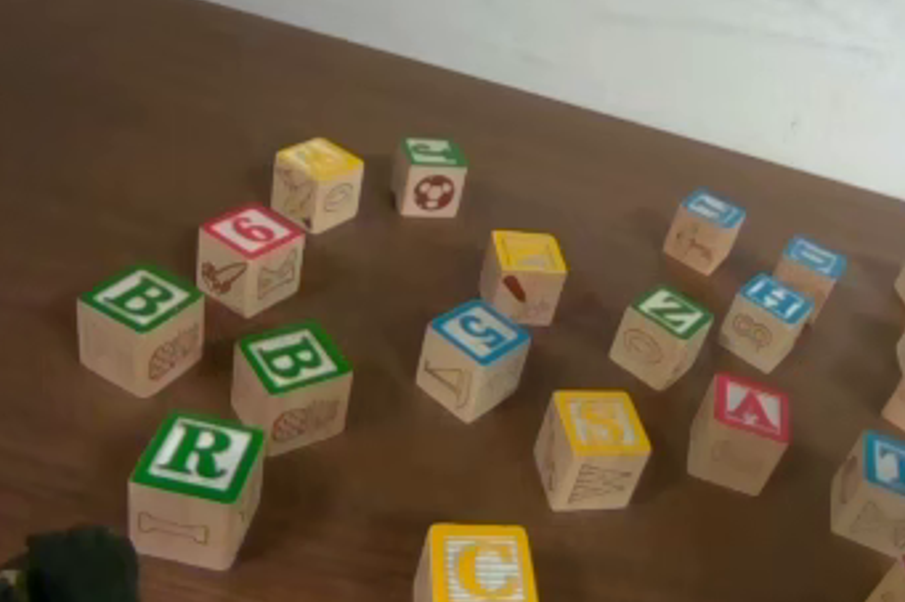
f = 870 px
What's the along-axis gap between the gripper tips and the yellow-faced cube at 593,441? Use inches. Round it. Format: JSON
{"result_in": 7}
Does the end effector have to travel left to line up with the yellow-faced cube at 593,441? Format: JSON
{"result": false}
